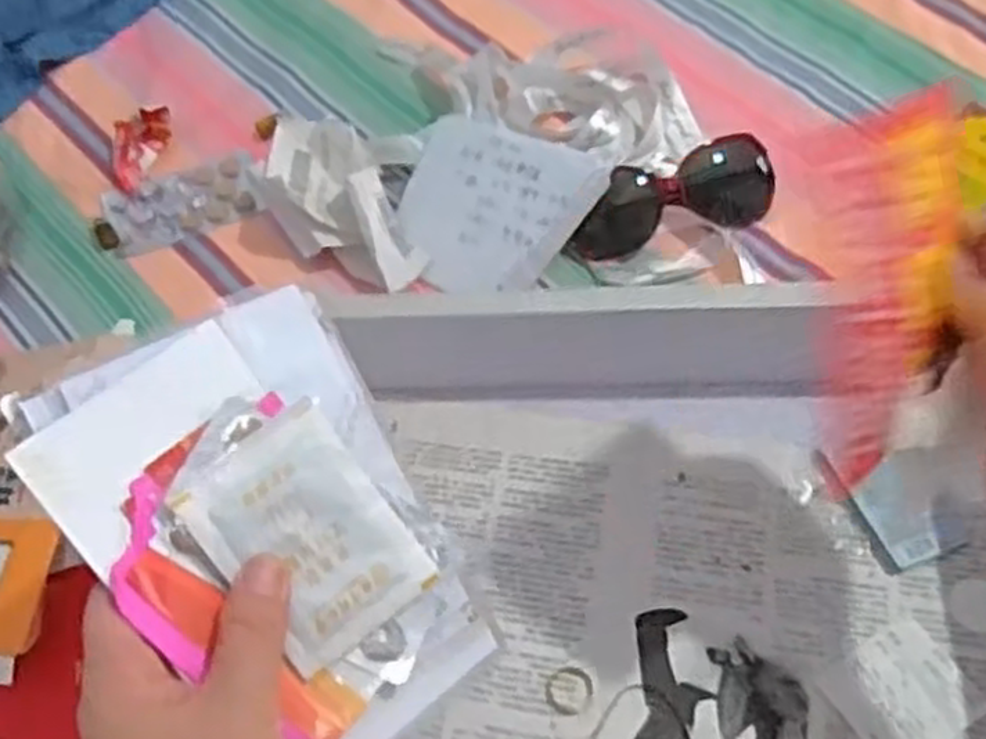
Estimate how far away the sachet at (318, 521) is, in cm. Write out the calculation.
Edges: (213, 417), (380, 626)
Real size ≈ 9.6 cm
Size in pixels = sqrt((380 - 213)^2 + (626 - 417)^2) = 268 px
Focal length ≈ 1020 px
Depth = focal length * real size / size in pixels = 1020 * 9.6 / 268 = 36.5 cm
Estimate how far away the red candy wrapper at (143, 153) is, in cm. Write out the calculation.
Edges: (138, 109), (135, 188)
Real size ≈ 5.7 cm
Size in pixels = sqrt((138 - 135)^2 + (188 - 109)^2) = 79 px
Depth = focal length * real size / size in pixels = 1020 * 5.7 / 79 = 73.6 cm
